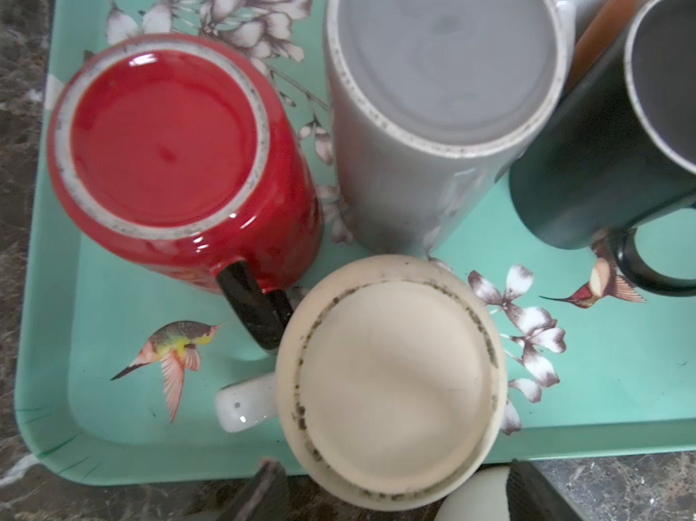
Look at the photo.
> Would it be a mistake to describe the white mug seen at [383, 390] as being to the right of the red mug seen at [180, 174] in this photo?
no
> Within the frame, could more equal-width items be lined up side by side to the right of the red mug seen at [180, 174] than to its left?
yes
